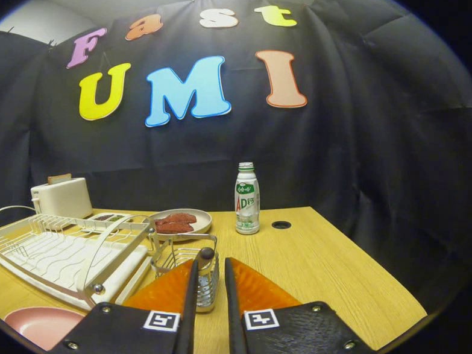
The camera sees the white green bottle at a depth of 17.7 inches.
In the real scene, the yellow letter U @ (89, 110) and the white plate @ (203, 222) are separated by 30.7 inches, point to point.
